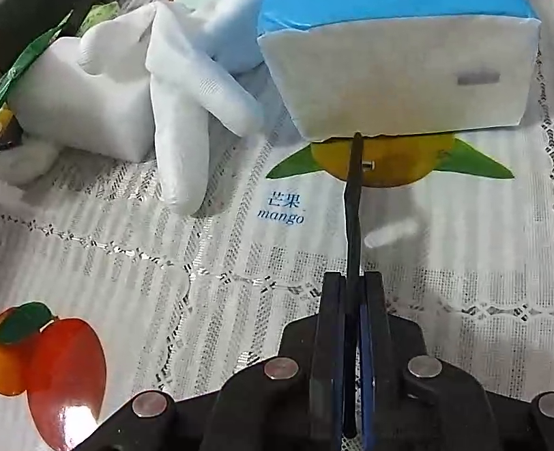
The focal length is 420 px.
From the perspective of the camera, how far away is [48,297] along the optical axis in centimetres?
16.0

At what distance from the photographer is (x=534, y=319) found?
0.107 meters

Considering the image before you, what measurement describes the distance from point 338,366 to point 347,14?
0.308 ft

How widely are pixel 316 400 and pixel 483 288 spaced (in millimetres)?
70

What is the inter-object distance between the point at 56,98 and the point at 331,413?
0.560 ft

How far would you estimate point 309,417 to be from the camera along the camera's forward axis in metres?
0.073

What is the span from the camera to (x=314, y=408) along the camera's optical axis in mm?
73

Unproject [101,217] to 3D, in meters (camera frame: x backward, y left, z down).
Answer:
(-0.171, 0.076, -0.002)

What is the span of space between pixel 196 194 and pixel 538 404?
126mm

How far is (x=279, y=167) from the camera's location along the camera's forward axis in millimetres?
158

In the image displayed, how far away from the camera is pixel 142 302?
147 millimetres

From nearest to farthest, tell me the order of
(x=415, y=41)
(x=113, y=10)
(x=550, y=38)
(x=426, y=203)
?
(x=415, y=41) < (x=426, y=203) < (x=550, y=38) < (x=113, y=10)

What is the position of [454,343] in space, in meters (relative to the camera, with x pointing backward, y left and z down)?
(-0.112, -0.050, 0.036)

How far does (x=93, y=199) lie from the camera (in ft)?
0.582

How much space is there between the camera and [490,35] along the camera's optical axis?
105 millimetres

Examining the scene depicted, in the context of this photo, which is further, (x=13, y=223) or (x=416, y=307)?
(x=13, y=223)

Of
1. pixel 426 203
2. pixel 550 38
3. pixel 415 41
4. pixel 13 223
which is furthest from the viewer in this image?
pixel 13 223

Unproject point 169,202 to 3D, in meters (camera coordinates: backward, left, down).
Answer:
(-0.152, 0.040, -0.008)

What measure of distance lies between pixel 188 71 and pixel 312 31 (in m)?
0.060

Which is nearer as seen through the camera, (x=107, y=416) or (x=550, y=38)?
(x=107, y=416)

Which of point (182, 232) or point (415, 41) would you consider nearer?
point (415, 41)

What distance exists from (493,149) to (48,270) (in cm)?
19.0

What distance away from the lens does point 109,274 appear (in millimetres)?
157
